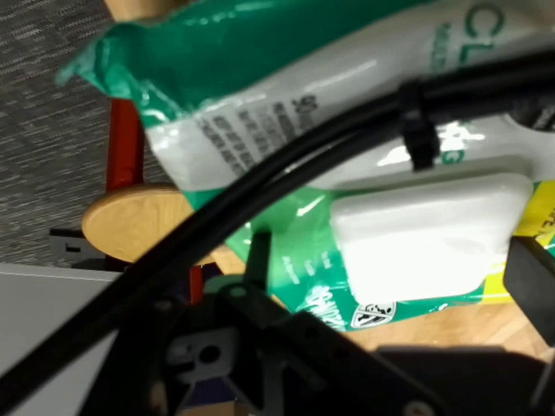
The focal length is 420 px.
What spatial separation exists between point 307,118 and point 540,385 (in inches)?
2.86

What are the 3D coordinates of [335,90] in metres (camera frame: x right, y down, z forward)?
(0.013, -0.026, 0.093)

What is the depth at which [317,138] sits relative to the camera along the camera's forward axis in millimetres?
100

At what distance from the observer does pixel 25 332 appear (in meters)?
1.939

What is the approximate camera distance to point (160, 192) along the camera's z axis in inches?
29.94

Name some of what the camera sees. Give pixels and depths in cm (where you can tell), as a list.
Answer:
- white lid (429, 237): 13.9 cm
- black cable (417, 116)

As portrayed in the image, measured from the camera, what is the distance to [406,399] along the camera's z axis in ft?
0.234

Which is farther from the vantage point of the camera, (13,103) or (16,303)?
(16,303)

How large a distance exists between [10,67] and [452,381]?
4.781ft

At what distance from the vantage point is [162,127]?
10.4cm

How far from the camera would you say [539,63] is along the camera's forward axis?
0.268 feet

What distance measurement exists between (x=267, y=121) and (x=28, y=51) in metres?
1.341

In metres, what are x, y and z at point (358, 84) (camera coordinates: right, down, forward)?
(0.018, -0.027, 0.091)

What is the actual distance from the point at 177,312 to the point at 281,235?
0.056 meters

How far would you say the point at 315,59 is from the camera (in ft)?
0.292

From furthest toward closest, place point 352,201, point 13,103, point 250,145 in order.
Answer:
point 13,103 → point 352,201 → point 250,145

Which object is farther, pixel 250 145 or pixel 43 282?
pixel 43 282

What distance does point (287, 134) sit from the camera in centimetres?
10.5
